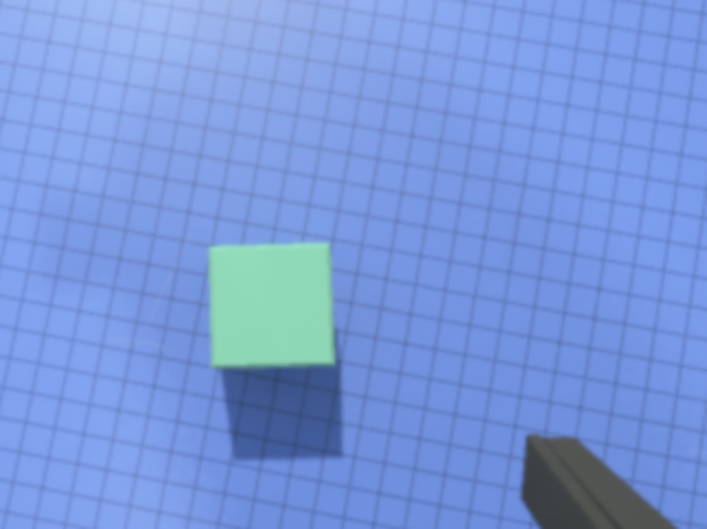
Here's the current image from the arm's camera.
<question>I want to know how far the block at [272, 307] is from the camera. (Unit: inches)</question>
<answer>approximately 7.8 inches</answer>
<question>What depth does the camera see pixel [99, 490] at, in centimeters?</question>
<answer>approximately 22.1 centimeters</answer>
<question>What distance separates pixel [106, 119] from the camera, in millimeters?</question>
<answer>approximately 230 millimeters</answer>
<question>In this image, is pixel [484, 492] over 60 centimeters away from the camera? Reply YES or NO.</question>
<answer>NO</answer>
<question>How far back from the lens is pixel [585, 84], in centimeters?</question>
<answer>approximately 24.8 centimeters</answer>
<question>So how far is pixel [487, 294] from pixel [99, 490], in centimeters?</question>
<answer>approximately 13.3 centimeters</answer>
